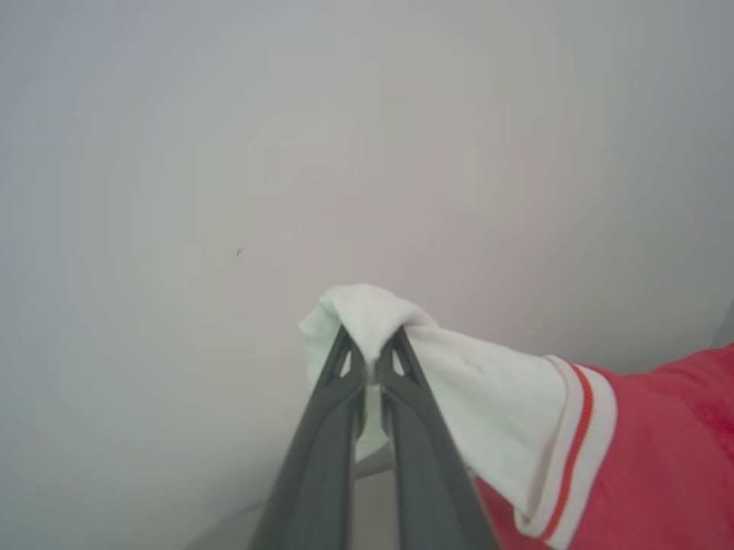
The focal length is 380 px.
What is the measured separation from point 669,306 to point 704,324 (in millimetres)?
94

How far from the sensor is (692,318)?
0.541 metres

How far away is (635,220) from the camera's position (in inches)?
17.14

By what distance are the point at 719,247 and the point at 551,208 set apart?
26.8 cm

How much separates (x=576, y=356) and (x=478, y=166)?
1.160ft

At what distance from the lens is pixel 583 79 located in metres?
0.350

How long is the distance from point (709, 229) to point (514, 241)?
0.266m

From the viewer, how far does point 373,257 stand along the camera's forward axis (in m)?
0.423

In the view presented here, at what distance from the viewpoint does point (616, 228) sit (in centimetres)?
43.9

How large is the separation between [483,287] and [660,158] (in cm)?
24.1

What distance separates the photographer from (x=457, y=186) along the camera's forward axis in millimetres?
398

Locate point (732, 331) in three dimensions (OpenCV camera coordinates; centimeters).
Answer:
(58.5, 9.2, 56.9)

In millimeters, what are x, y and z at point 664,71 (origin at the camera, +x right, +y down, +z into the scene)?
(302, -208, 357)

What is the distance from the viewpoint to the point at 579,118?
1.186 ft

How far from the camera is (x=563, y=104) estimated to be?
1.164 ft

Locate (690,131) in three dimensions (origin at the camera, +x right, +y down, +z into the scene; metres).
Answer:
(0.349, -0.155, 0.381)

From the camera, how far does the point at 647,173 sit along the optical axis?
403mm

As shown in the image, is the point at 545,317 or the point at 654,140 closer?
the point at 654,140

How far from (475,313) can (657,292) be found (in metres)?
0.265
